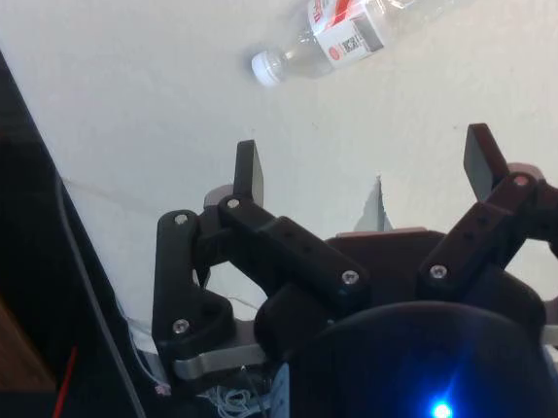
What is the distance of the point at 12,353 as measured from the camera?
107.9 cm

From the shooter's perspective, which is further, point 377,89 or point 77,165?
point 77,165

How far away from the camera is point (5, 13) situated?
1.892ft

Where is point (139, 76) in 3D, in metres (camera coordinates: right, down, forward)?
(-0.143, -0.136, 0.616)

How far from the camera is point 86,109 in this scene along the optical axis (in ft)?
2.128

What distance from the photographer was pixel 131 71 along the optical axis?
24.13 inches

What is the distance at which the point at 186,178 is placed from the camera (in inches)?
28.00

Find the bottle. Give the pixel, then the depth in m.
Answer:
(366, 26), 0.503 m

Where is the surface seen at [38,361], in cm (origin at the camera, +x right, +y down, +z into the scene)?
(-44.2, 28.0, 109.7)

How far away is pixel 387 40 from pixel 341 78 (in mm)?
100

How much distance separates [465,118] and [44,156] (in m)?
1.408

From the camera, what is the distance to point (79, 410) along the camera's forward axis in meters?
1.113

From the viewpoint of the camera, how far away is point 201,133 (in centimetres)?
66.3

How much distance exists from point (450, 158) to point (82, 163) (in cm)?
42.7

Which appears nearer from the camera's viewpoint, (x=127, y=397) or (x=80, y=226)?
(x=80, y=226)

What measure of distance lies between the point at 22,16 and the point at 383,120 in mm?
373

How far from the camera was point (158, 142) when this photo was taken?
674 millimetres

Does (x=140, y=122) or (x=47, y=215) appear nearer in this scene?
(x=140, y=122)
